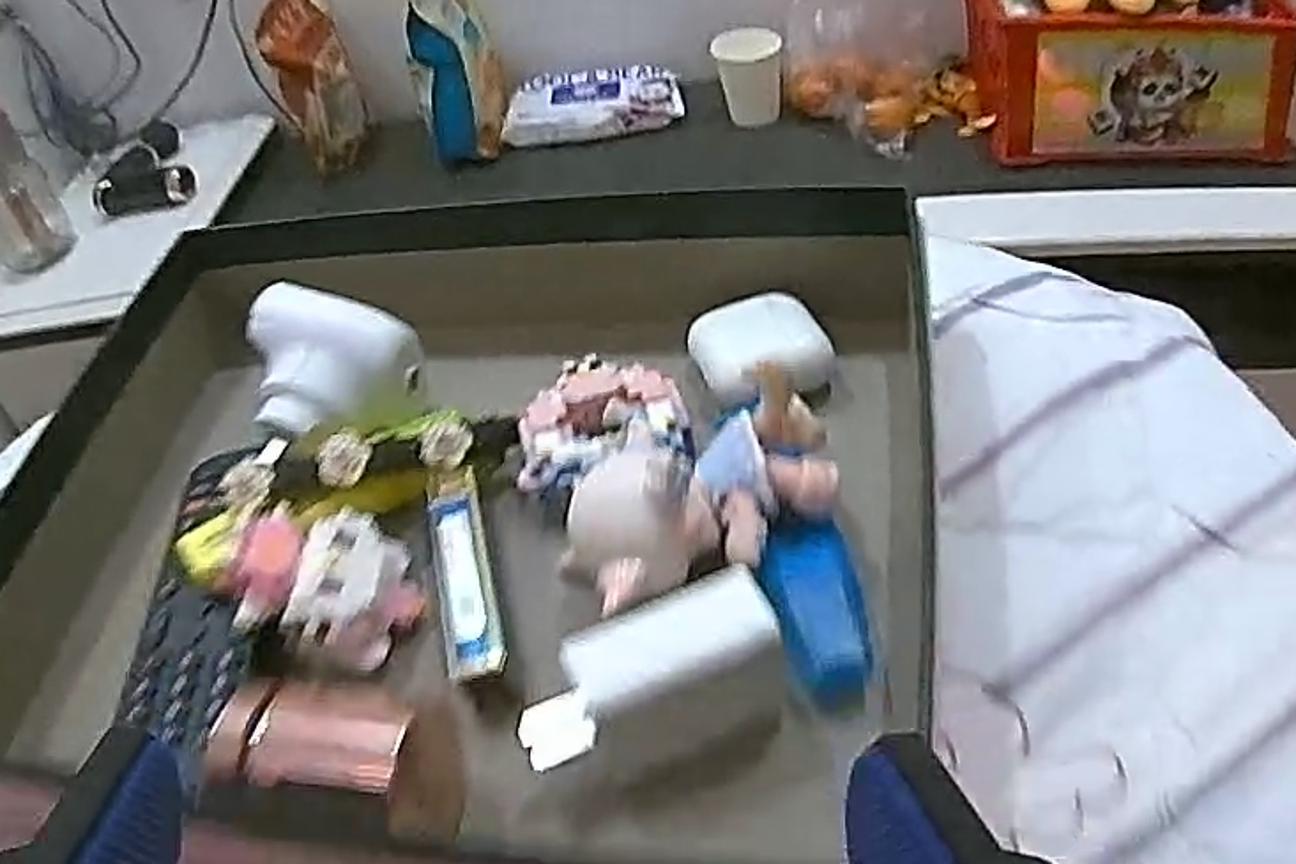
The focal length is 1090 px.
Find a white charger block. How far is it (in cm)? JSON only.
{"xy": [769, 331], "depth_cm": 34.5}
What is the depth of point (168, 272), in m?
0.410
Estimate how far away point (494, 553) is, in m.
0.336
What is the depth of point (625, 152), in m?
1.105
